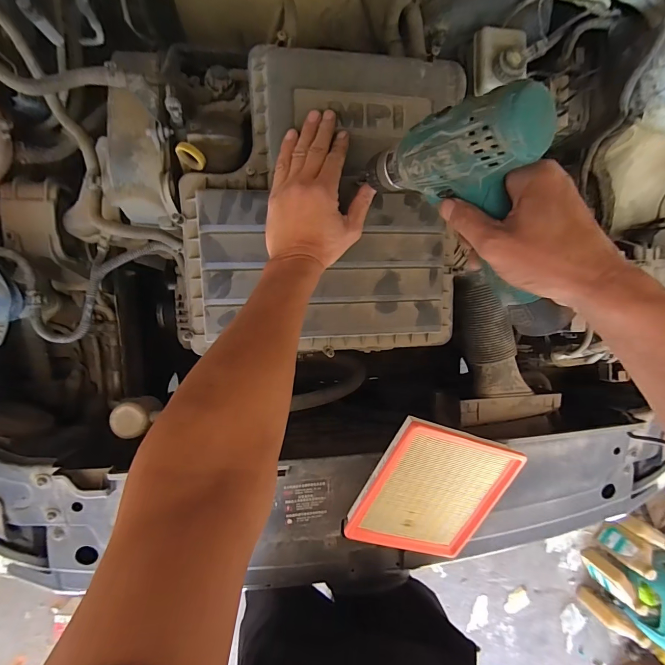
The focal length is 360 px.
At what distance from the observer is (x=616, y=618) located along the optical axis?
1337mm

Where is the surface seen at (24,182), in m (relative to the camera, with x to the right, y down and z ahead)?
(-0.443, -0.216, 0.516)

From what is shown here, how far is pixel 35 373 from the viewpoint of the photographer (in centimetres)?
64.2

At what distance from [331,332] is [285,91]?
279 millimetres

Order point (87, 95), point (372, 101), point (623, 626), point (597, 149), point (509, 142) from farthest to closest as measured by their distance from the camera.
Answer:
point (623, 626) → point (597, 149) → point (87, 95) → point (372, 101) → point (509, 142)

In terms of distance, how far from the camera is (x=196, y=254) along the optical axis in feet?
1.418

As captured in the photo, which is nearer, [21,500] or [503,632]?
[21,500]

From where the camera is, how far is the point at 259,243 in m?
0.418

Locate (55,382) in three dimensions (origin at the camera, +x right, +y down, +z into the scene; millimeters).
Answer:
(-520, 95, 674)

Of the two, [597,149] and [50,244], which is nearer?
[50,244]

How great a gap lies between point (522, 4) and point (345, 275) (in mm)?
542

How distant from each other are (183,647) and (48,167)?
0.727m

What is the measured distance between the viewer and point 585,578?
1.481 meters

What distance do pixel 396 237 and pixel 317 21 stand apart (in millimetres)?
584

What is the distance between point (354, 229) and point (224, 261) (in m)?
0.156

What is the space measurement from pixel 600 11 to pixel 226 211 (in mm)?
688

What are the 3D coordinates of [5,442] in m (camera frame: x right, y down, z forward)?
(-0.434, 0.145, 0.476)

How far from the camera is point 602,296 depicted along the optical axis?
0.752 feet

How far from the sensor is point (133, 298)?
29.77 inches

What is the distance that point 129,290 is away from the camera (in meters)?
0.732

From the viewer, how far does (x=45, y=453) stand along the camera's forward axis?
49.0 cm

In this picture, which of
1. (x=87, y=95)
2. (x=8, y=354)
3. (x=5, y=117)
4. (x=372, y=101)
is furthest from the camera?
(x=8, y=354)

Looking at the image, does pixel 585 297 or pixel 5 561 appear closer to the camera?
pixel 585 297
